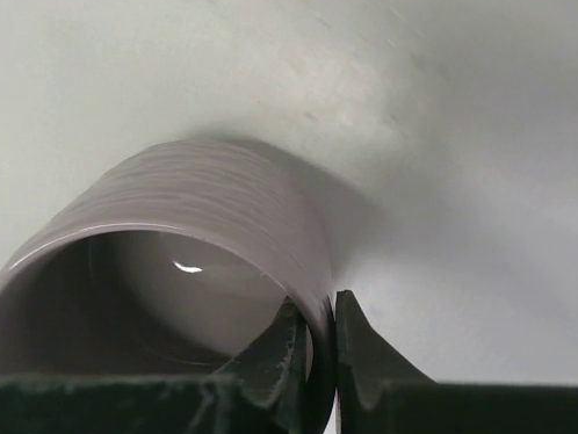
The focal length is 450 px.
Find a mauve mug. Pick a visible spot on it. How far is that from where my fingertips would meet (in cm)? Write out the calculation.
Where the fingertips would meet: pixel (322, 300), depth ≈ 14.9 cm
Mauve mug: pixel (168, 266), depth ≈ 17.8 cm
Forward = object depth - fingertip depth = 17.8 - 14.9 = 2.9 cm
Right of the fingertips ≈ -6.1 cm
Down from the fingertips ≈ -1.0 cm
Straight-line distance = √(forward² + right² + down²) = √(2.9² + (-6.1)² + (-1.0)²) = 6.8 cm
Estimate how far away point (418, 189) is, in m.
0.186
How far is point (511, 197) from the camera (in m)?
0.181
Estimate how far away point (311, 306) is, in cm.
11.3
